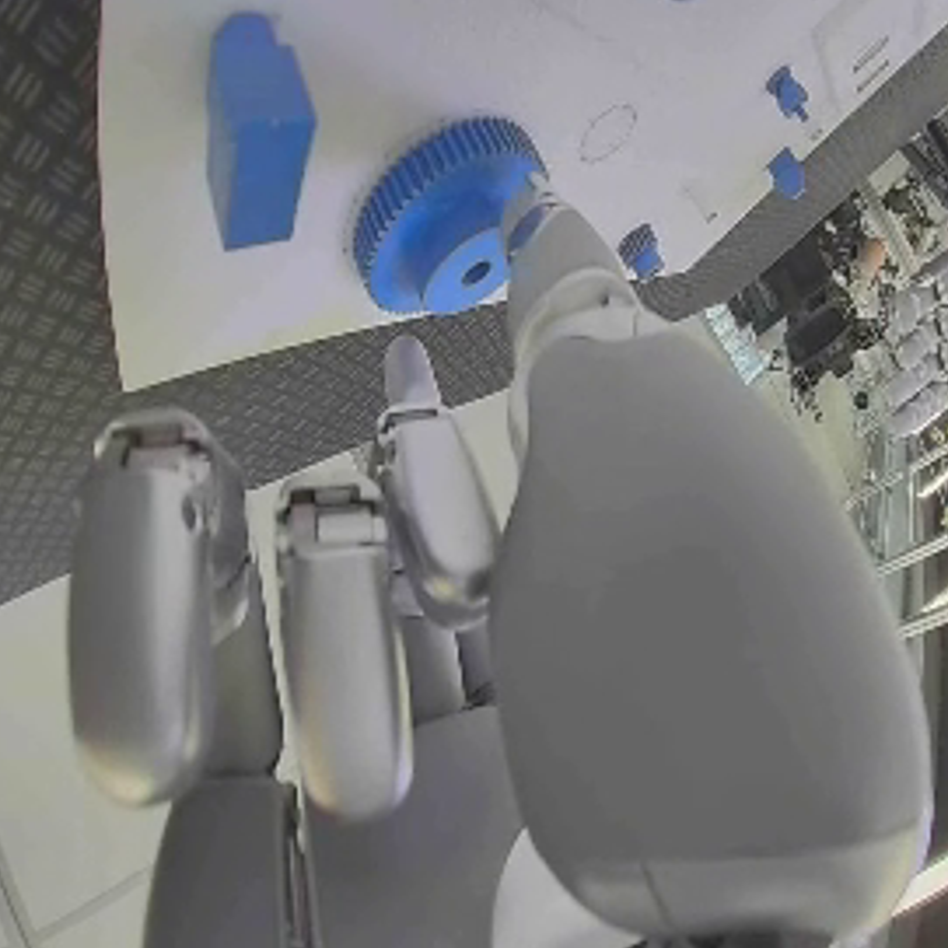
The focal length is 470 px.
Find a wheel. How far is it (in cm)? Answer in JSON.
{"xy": [446, 215], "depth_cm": 11.8}
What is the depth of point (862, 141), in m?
0.38
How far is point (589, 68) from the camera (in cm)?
12.0
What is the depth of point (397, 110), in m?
0.10
